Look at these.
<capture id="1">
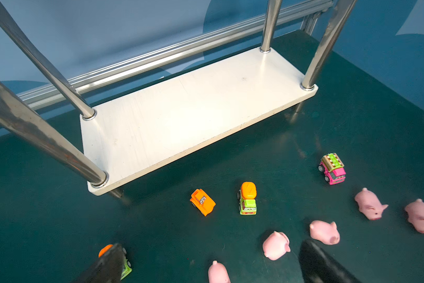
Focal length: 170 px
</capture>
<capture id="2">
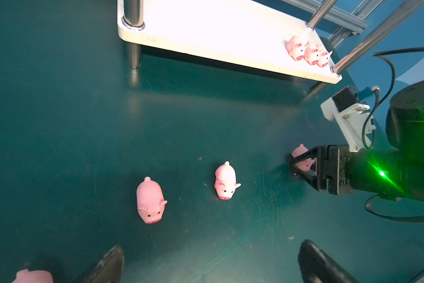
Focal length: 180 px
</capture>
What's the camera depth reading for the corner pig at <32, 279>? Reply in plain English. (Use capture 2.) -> It's roughly 0.147 m from the lens.
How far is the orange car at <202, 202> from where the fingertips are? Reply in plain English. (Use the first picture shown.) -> Around 0.221 m to the orange car at <202, 202>.
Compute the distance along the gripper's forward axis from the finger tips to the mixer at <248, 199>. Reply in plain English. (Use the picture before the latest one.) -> Around 0.174 m forward.
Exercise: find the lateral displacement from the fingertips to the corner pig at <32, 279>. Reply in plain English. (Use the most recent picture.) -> Looks like 0.149 m left.
